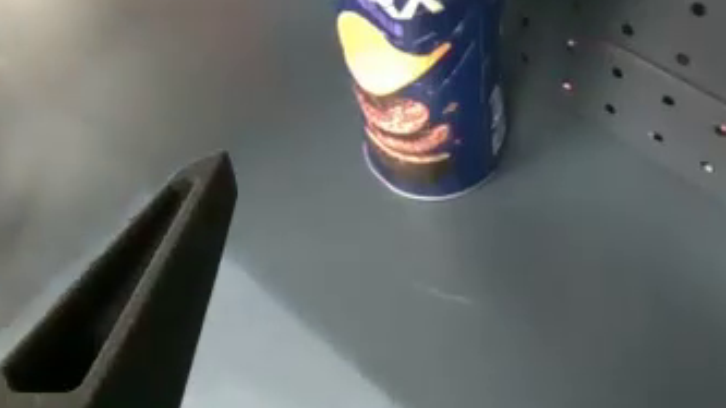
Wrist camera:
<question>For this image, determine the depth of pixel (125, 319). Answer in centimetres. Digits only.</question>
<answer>8.9</answer>
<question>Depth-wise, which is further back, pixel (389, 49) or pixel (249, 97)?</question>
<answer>pixel (249, 97)</answer>
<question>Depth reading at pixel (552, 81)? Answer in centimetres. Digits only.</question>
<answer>32.5</answer>
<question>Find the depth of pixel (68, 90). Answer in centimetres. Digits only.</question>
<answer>41.6</answer>
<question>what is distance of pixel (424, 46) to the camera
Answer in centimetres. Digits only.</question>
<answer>24.0</answer>
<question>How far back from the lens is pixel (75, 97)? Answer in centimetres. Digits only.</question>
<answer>41.3</answer>
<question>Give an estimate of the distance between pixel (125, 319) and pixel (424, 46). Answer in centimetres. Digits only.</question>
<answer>17.2</answer>
